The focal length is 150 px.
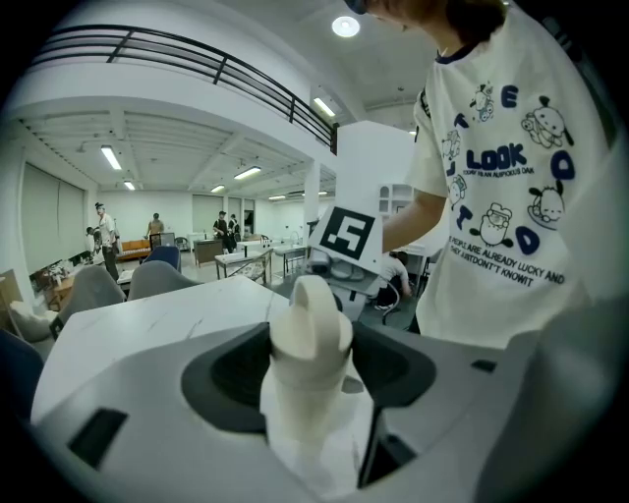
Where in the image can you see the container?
[309,343]

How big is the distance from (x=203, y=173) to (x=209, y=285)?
425.2cm

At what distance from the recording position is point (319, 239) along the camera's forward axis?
0.586 feet

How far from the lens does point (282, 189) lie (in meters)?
4.998

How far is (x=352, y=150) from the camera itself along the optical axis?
3.160 m

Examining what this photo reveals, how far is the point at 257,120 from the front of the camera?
1.638 m

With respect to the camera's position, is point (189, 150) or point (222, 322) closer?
point (222, 322)

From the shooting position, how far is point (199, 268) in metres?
3.451

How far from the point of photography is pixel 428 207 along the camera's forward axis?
0.816ft

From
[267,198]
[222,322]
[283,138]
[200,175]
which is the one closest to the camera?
[222,322]

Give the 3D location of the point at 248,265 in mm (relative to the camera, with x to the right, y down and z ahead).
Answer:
(-739, 163, 1624)

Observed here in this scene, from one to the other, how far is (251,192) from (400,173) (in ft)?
15.714

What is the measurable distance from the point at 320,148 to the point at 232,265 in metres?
2.908

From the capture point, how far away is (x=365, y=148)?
299.2cm

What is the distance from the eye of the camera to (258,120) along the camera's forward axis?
1658 millimetres

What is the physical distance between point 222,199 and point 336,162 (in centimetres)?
446.9

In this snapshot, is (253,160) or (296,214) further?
(296,214)

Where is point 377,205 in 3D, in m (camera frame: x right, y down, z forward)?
(1.465, -1.026, 3.061)
